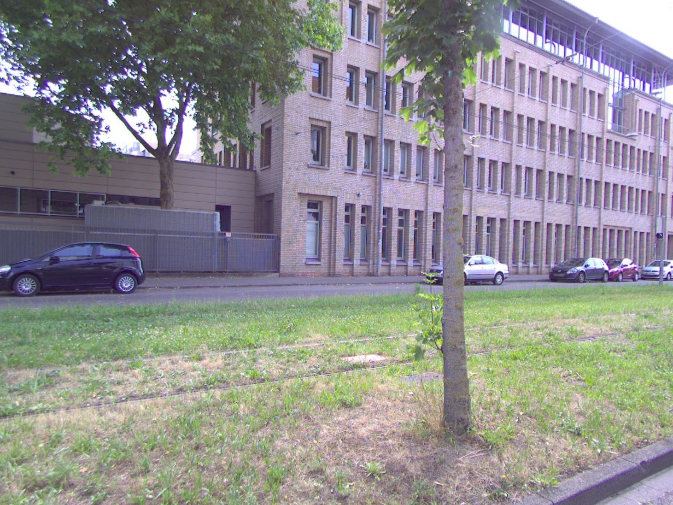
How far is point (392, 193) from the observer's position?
2502cm

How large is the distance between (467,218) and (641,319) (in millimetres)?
18447

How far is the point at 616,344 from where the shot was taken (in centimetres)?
742

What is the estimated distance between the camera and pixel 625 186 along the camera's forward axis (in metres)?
39.8

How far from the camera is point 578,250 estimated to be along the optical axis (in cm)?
3564

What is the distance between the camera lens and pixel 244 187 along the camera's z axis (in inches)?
921

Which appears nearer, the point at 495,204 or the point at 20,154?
the point at 20,154

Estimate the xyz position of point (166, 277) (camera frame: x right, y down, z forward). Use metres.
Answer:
(-6.51, 0.93, 17.07)

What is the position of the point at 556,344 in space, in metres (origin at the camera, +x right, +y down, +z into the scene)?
(3.32, 1.34, 7.02)

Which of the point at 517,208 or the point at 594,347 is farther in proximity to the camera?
the point at 517,208

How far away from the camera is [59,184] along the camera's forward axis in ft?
61.4

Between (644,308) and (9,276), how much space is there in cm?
1666

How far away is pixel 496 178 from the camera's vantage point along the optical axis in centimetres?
2994

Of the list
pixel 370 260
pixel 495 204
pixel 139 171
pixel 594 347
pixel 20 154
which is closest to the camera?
pixel 594 347

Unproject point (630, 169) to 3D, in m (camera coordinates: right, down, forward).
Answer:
(24.85, -6.76, 39.59)

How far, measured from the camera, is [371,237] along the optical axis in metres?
24.3

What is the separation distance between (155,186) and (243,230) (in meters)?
4.84

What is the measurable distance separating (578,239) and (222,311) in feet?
111

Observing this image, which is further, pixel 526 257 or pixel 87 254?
pixel 526 257

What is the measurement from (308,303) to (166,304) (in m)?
3.20

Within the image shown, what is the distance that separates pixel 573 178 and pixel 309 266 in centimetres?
2350

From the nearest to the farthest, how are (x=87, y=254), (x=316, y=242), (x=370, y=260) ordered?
(x=87, y=254), (x=316, y=242), (x=370, y=260)

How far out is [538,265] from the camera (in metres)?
32.6
